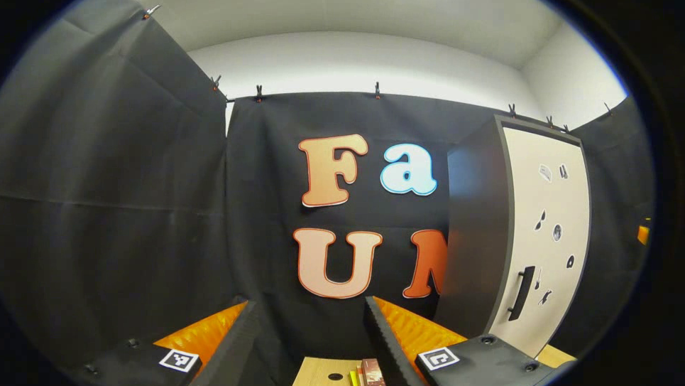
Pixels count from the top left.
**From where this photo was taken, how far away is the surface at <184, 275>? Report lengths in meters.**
0.486 meters.

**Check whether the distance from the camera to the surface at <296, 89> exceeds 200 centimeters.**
No.

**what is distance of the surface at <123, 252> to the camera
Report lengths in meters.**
0.295 meters.

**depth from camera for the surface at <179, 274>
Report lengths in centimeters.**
46.5 centimeters.

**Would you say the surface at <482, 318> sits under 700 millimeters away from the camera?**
Yes.

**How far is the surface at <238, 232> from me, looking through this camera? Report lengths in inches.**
30.8 inches.

